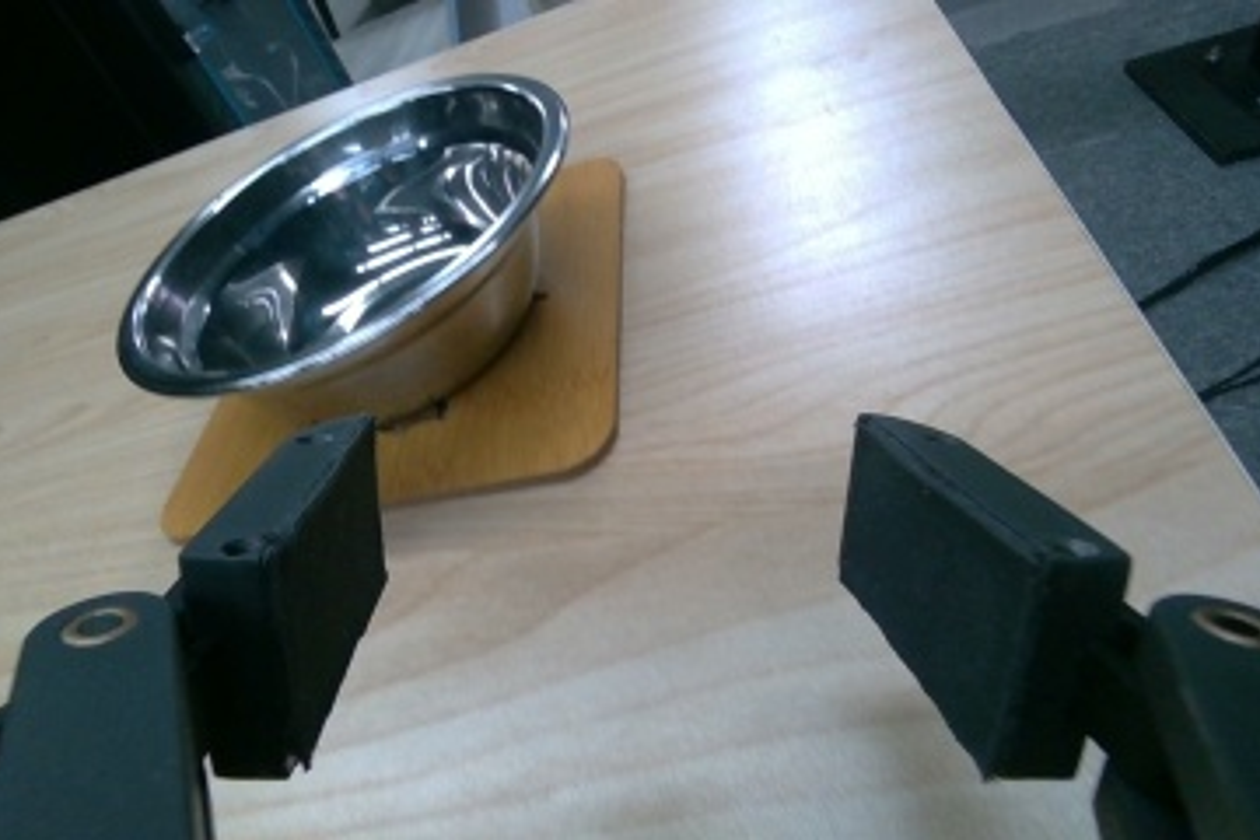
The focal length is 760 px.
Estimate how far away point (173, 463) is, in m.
0.248
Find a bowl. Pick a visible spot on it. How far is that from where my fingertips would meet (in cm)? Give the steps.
Where the fingertips would meet: pixel (611, 463), depth ≈ 11.2 cm
Bowl: pixel (334, 295), depth ≈ 25.1 cm
Forward = object depth - fingertip depth = 25.1 - 11.2 = 13.9 cm
Right of the fingertips ≈ -8.0 cm
Down from the fingertips ≈ -4.7 cm
Distance = √(forward² + right² + down²) = √(13.9² + (-8.0)² + (-4.7)²) = 16.7 cm
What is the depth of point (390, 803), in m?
0.143
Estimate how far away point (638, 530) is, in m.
0.163
